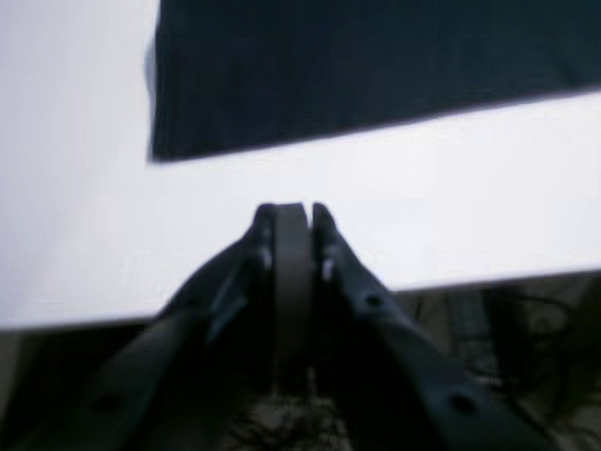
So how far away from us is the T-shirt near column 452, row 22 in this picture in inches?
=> 11.1
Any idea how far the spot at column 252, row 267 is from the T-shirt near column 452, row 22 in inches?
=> 9.9
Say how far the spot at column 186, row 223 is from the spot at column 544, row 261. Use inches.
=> 6.7
